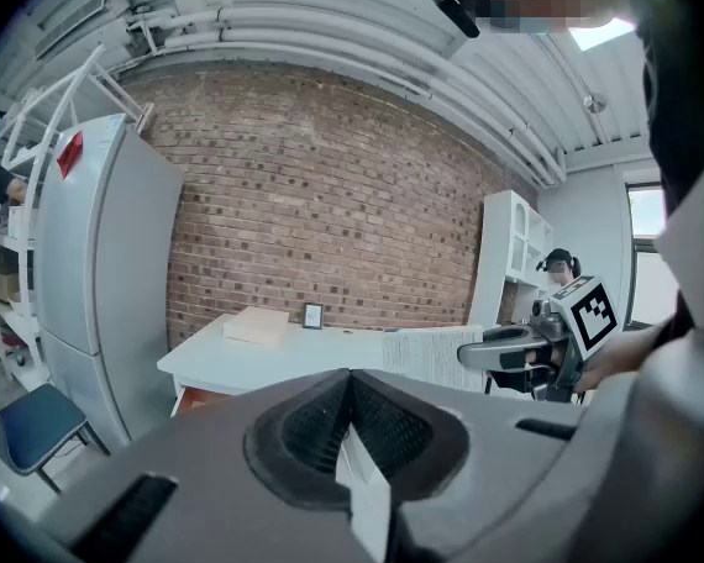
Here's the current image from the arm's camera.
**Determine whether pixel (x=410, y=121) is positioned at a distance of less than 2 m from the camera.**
Yep.

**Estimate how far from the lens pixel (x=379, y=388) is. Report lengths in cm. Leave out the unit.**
8.3

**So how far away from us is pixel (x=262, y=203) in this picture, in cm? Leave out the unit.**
93.4

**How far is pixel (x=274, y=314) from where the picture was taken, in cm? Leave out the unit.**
95.4

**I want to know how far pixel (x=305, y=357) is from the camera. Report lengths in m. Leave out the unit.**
0.706

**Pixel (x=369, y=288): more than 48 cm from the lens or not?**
Yep.

